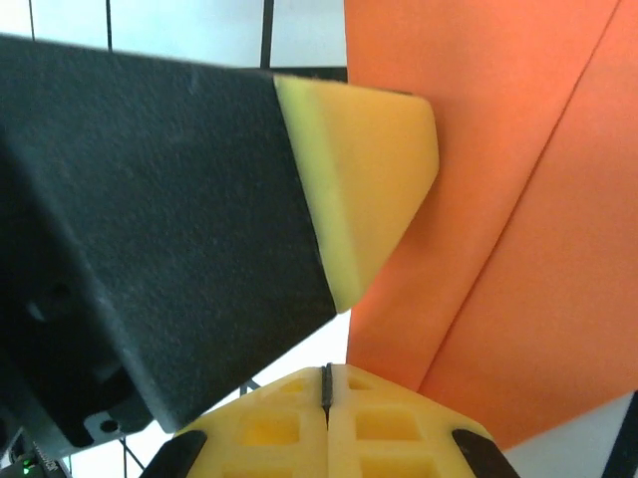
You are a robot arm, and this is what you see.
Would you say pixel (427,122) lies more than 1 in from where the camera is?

yes

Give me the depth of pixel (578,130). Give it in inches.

The z-distance from the camera to pixel (578,130) is 2.6 in.

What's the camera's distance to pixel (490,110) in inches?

Pixel (490,110) has a depth from the camera of 2.9 in.

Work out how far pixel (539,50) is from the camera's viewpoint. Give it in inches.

Pixel (539,50) is at a depth of 2.6 in.

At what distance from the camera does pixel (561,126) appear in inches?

The distance between the lens and pixel (561,126) is 2.6 in.

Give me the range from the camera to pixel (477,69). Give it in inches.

The camera sees pixel (477,69) at a depth of 2.9 in.

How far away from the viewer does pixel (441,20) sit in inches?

Pixel (441,20) sits 3.0 in from the camera.

